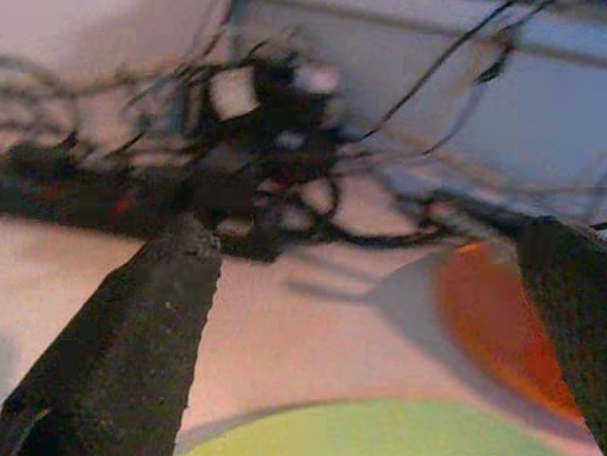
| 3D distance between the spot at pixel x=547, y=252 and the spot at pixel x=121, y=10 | 571 millimetres. |
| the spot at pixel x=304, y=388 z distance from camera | 266 millimetres. |
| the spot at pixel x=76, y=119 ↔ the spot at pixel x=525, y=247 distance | 539 millimetres. |
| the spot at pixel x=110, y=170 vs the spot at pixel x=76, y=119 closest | The spot at pixel x=110, y=170. |
